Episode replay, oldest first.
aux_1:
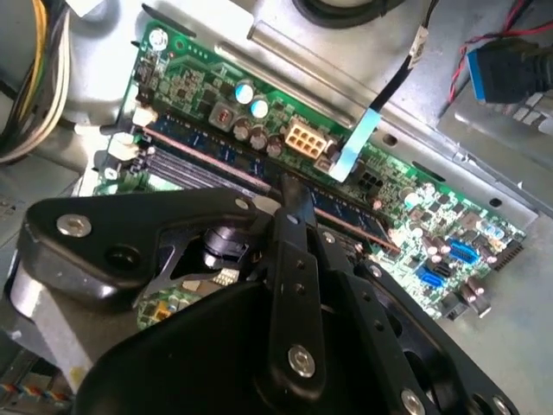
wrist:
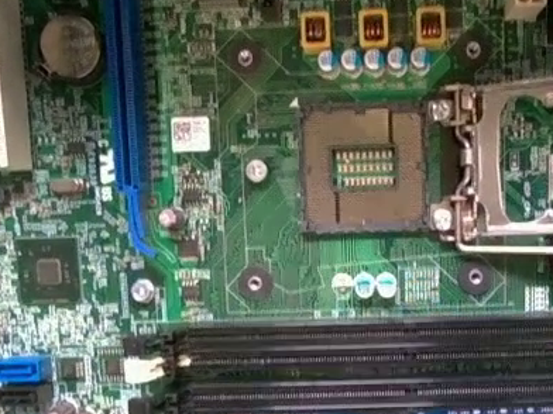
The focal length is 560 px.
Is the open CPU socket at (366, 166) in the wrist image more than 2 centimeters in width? Yes
